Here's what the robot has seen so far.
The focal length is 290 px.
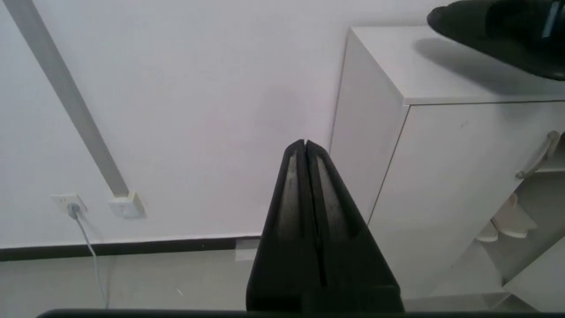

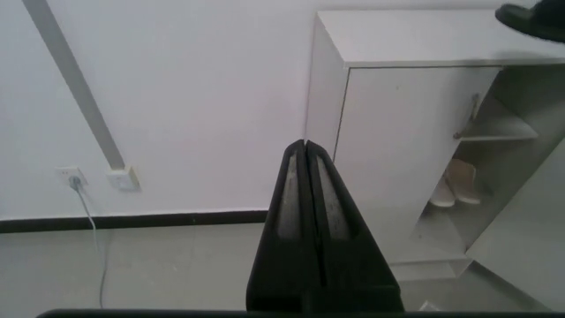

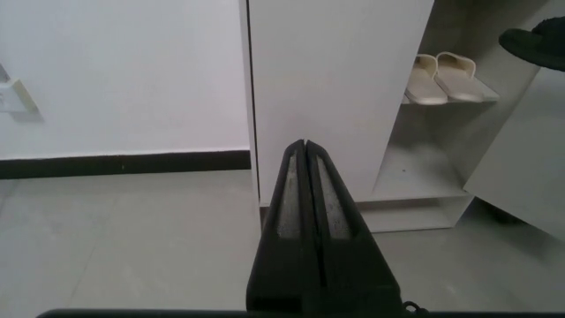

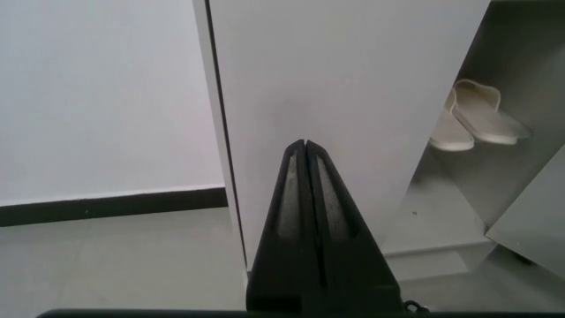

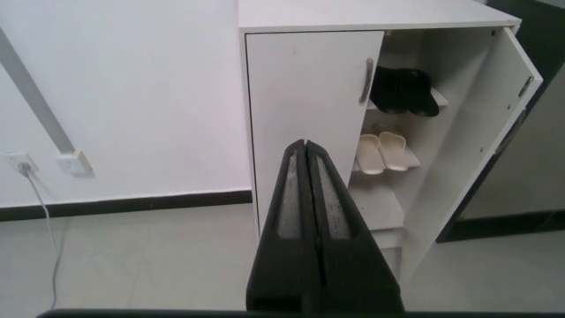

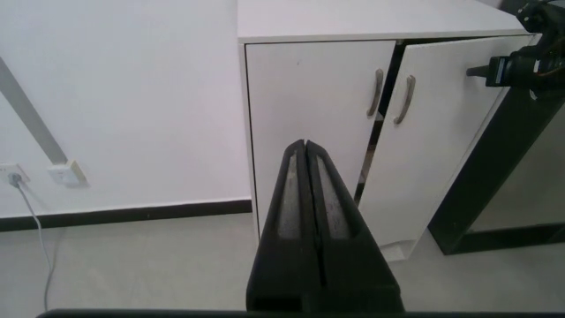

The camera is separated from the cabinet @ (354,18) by 48.9 centimeters.
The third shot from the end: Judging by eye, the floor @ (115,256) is 67.0 centimeters from the camera.
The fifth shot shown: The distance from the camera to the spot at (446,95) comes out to 71.6 centimeters.
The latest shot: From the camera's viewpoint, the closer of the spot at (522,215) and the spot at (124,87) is the spot at (124,87).
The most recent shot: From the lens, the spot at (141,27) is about 65.9 centimeters away.
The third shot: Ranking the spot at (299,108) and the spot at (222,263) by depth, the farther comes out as the spot at (222,263).
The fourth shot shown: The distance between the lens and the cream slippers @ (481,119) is 45.4 centimeters.
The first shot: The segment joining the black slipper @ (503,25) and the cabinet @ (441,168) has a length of 18.5 centimeters.
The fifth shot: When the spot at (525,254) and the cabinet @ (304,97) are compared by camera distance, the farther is the spot at (525,254).
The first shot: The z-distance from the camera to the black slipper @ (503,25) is 32.5 centimeters.
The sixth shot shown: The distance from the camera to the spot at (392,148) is 62.0 centimeters.
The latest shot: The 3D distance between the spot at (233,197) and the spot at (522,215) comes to 94.9 centimeters.
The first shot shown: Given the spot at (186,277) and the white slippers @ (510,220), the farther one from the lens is the spot at (186,277).
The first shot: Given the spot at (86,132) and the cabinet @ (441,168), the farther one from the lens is the spot at (86,132).
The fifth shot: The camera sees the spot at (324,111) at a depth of 59.0 centimeters.
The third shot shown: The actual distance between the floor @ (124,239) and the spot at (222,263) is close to 26.2 centimeters.
